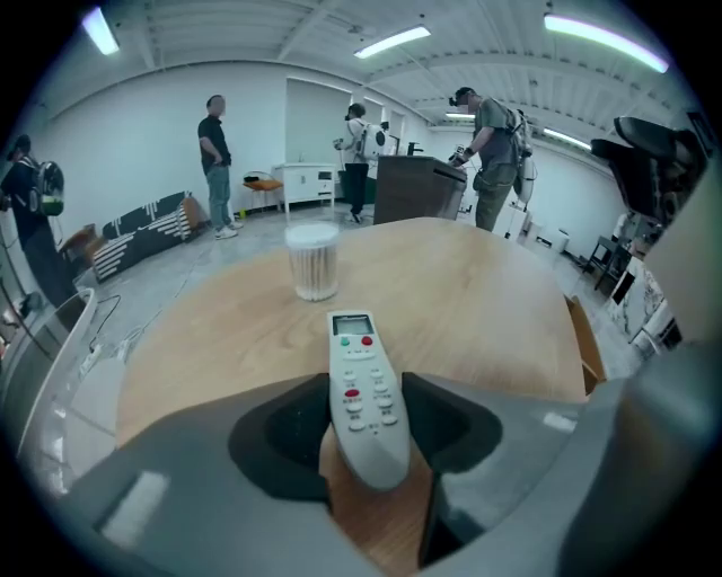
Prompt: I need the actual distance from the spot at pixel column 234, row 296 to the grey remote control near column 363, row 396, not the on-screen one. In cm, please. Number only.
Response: 20.2

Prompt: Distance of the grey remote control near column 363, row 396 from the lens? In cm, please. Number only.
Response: 8.6

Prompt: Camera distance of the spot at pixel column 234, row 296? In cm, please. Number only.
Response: 18.8

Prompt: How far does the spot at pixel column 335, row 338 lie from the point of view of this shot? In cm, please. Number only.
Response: 11.2

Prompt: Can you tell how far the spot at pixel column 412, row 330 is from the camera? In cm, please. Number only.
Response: 16.7

